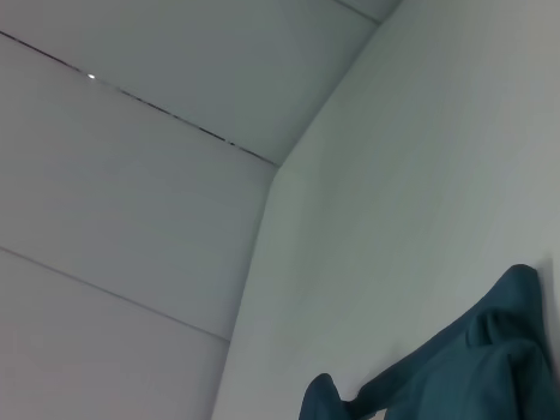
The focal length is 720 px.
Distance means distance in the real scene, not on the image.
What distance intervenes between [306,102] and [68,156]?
413 mm

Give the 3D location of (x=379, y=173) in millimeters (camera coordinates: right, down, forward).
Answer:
(113, -41, 821)

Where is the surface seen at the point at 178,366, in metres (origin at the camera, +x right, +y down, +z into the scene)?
(-0.154, 0.237, 1.105)

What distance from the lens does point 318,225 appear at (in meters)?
0.966

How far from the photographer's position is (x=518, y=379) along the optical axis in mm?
368

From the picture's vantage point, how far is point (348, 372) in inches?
26.07

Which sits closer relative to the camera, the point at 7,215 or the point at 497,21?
the point at 497,21

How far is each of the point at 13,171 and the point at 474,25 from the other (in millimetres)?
767

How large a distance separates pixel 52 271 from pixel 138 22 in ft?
1.402

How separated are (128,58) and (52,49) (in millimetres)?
136

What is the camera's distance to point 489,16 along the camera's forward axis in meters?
0.713

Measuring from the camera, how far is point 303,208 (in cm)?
107.4

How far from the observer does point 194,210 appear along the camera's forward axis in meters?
1.275

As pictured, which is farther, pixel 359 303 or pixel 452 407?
pixel 359 303

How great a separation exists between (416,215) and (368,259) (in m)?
0.089

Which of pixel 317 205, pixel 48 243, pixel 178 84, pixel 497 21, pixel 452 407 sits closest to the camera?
pixel 452 407

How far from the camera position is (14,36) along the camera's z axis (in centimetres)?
126.2

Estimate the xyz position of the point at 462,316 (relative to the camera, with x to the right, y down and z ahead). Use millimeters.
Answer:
(125, 73, 501)

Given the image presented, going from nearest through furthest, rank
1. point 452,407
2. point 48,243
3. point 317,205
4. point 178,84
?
point 452,407 → point 317,205 → point 48,243 → point 178,84

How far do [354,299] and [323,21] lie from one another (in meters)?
0.554

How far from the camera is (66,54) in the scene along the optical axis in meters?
1.273

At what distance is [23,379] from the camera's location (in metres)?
1.005
